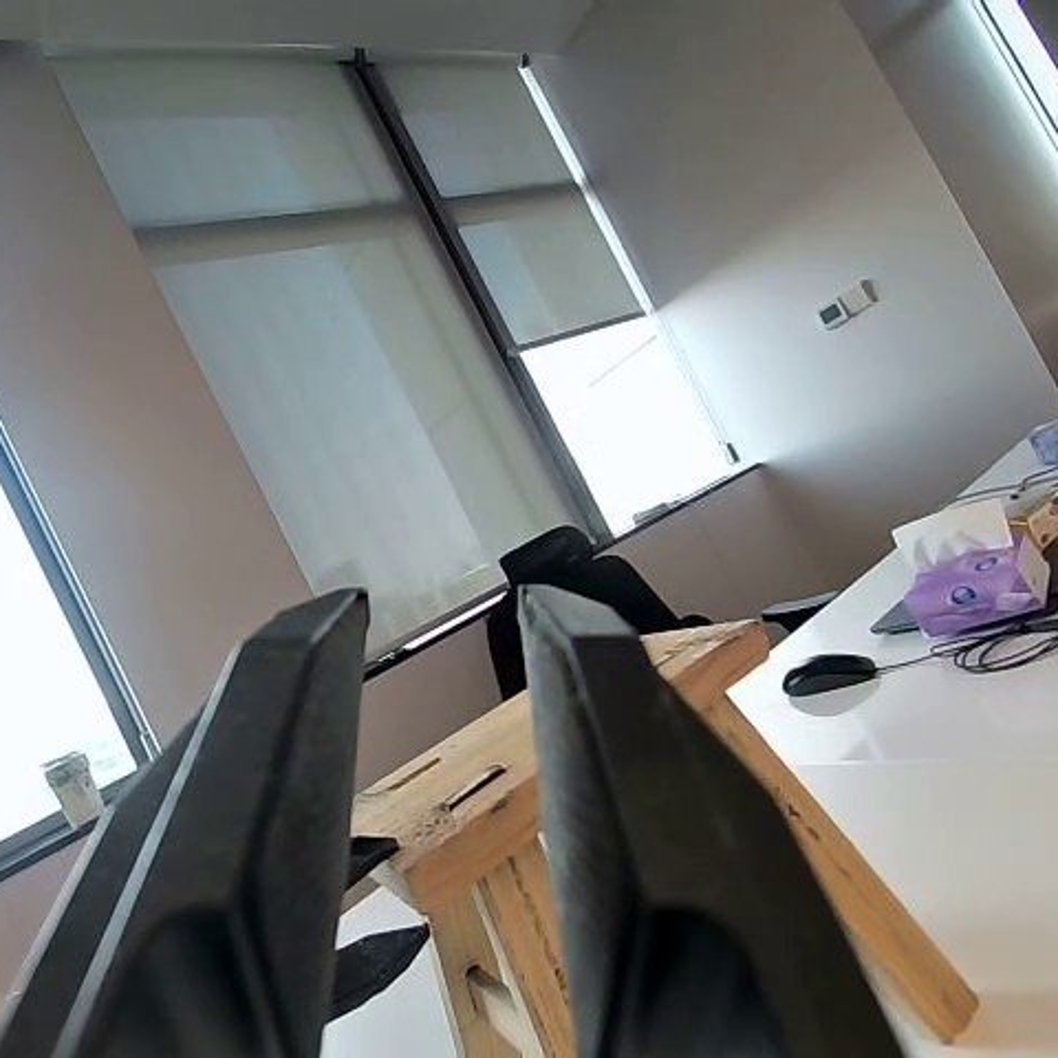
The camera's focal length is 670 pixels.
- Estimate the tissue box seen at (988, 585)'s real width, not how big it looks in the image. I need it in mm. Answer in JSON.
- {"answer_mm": 79}
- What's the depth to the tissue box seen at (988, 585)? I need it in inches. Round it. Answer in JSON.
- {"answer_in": 28}
